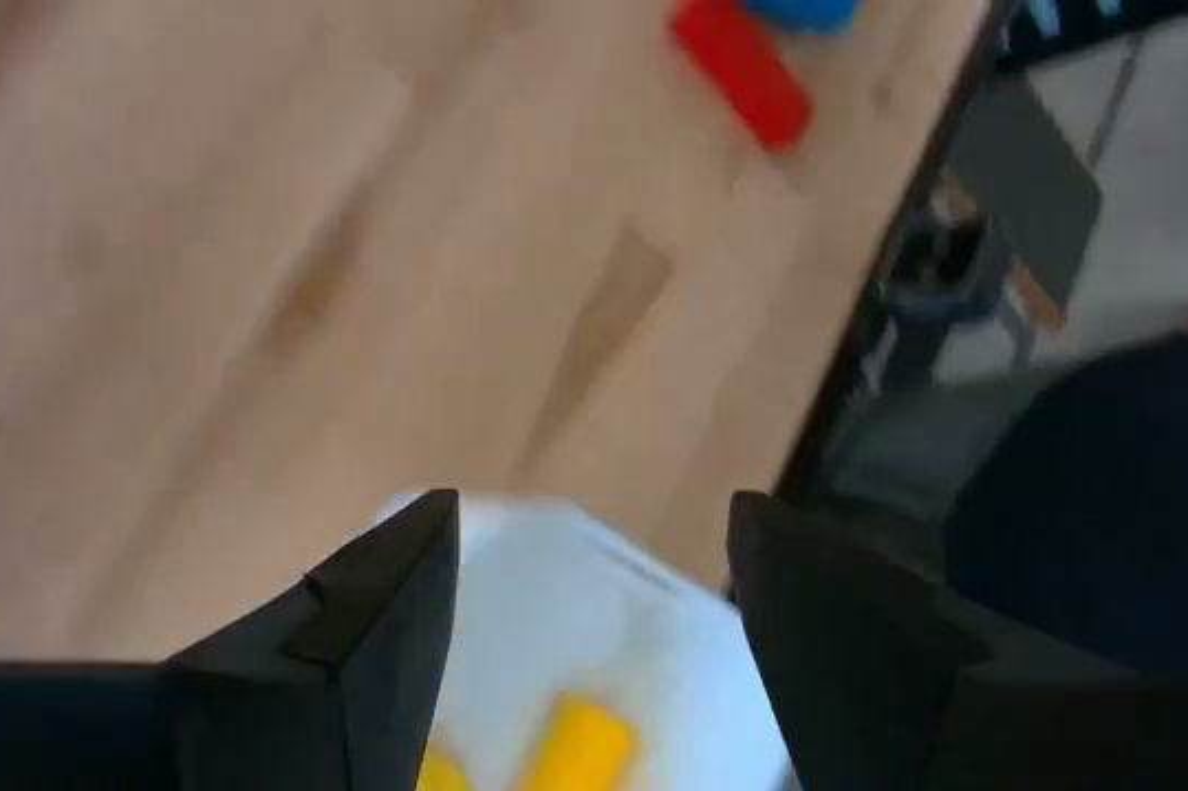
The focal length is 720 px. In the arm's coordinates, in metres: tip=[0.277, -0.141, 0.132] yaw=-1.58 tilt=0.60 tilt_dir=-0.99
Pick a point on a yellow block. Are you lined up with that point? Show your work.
Yellow block: pixel (587, 752)
Where the gripper would land if lowered straight down: (348, 448)
Gap right in the image ≈ 0.082 m
Gap up in the image ≈ -0.118 m
Image right, in the arm's axes = (cos(yaw), sin(yaw)) = (cos(-1.58), sin(-1.58)) = (-0.009, -1.000)
Image up, in the arm's axes = (-sin(yaw), cos(yaw)) = (1.000, -0.009)
Move = gap right · image right + gap up · image up = 0.082 · (-0.009, -1.000) + (-0.118) · (1.000, -0.009) = (-0.119, -0.081) m
New position = tip + move = (0.277, -0.141) + (-0.119, -0.081) = (0.158, -0.222) m
Length of the move = √((-0.119)² + (-0.081)²) = 0.144 m
Lined up (within 0.02 m)? 0.144 ≥ 0.02, so no
